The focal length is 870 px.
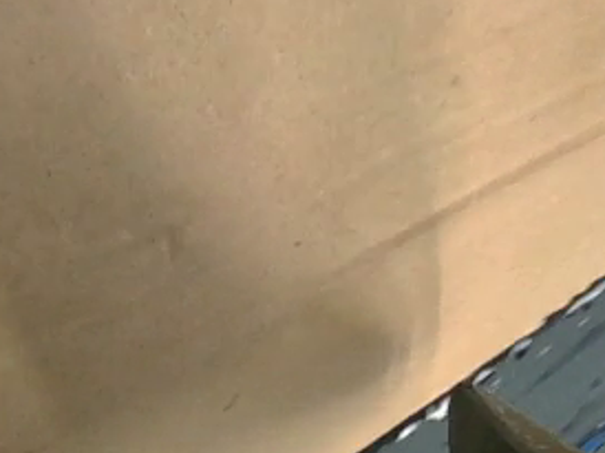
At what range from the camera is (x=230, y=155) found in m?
0.108

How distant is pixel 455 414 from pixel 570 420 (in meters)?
0.147

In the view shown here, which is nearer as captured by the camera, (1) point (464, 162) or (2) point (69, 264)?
(2) point (69, 264)

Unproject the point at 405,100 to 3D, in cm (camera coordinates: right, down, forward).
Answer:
(1.4, -1.7, 12.4)

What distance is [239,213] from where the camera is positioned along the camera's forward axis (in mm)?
113

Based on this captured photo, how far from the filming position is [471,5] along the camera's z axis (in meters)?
0.125

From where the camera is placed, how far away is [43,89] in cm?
9.0

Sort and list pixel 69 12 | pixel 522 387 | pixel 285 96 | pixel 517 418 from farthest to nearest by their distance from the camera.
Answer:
pixel 522 387
pixel 517 418
pixel 285 96
pixel 69 12

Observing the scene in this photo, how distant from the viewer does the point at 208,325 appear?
11.7 cm

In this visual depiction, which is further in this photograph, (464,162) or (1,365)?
(464,162)

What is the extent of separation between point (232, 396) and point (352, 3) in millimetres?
57

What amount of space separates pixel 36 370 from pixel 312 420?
0.173ft

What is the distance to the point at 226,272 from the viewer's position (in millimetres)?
115

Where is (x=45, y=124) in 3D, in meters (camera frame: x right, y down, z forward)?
(-0.027, -0.011, 0.092)

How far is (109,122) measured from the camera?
96mm

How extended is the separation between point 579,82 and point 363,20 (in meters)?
0.052

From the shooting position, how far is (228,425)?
12.8cm

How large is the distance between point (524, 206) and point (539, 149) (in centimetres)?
1.1

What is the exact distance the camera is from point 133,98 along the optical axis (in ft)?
0.318

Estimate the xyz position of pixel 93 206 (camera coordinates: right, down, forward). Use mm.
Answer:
(-24, -2, 99)

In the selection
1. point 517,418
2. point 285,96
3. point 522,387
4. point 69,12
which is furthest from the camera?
point 522,387

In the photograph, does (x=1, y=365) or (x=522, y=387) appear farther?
(x=522, y=387)
